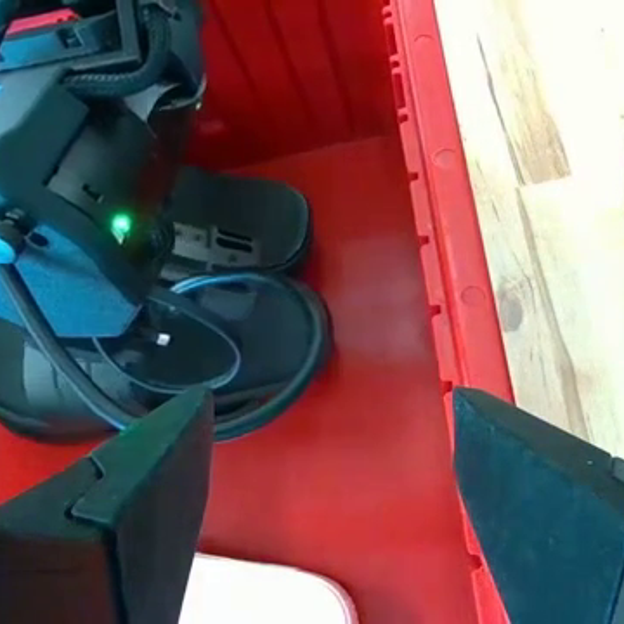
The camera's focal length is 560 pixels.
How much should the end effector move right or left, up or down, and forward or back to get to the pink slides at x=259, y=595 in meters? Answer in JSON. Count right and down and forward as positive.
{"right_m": -0.033, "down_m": 0.259, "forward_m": 0.203}
